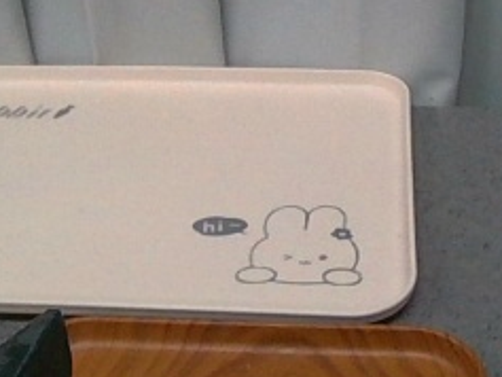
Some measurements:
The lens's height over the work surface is 30.7 cm.
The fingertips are 23.5 cm off the work surface.
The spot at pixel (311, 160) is 0.0 cm above the work surface.
